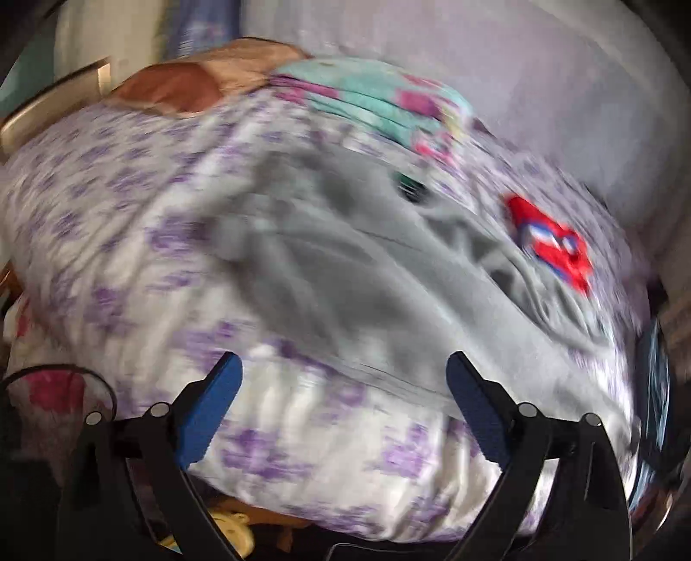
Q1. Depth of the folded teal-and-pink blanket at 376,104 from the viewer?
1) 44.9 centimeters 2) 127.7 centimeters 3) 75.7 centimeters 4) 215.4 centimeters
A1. 1) 44.9 centimeters

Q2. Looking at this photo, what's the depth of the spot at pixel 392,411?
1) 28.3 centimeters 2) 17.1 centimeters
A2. 2) 17.1 centimeters

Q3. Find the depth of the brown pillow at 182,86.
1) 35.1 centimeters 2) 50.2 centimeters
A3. 1) 35.1 centimeters

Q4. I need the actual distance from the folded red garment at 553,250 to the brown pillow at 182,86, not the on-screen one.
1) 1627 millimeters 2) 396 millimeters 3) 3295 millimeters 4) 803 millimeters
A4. 4) 803 millimeters

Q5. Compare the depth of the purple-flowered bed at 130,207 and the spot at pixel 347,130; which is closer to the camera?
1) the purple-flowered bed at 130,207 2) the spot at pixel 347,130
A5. 1) the purple-flowered bed at 130,207

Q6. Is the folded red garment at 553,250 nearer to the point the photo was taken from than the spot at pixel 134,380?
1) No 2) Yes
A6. 1) No

